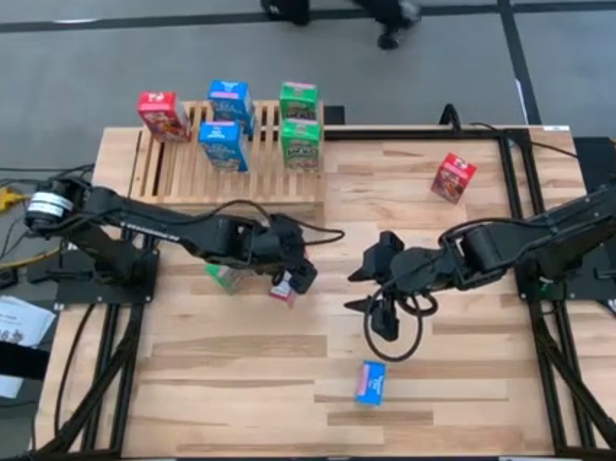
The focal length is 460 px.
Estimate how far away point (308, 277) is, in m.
0.845
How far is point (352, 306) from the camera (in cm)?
76.2
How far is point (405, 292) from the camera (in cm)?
71.8
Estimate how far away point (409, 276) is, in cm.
62.8
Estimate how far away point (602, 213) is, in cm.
63.2
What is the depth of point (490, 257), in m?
0.643
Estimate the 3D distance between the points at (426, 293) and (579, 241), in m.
0.321
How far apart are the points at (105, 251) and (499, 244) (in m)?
0.672
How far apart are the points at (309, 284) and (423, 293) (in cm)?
23.0
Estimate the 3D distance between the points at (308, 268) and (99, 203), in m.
0.368
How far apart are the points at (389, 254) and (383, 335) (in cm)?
12.2
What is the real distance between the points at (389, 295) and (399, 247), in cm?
9.5
